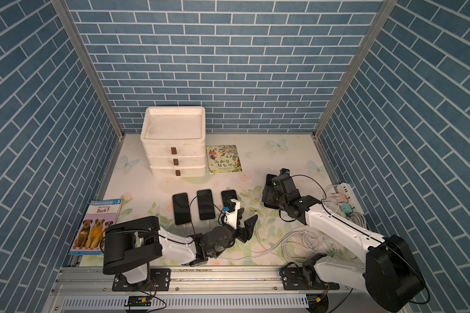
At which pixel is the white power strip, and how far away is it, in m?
(345, 189), 0.978 m
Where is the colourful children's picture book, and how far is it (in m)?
(223, 159), 1.107 m
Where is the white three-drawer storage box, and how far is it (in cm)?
(173, 139), 86.4 cm
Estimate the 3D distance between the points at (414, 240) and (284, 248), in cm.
41.6
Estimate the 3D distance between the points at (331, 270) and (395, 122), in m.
0.581
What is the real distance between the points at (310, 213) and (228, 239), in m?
0.242
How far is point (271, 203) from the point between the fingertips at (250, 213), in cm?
9.7
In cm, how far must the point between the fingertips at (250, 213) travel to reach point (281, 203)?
12.1
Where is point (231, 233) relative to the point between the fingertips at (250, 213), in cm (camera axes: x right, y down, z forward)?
-7.8, 4.1, -8.5
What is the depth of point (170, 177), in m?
1.026
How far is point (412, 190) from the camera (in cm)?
68.2
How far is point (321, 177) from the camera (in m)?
1.052
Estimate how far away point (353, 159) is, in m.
0.963
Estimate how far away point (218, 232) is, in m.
0.600
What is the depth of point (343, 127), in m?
1.045
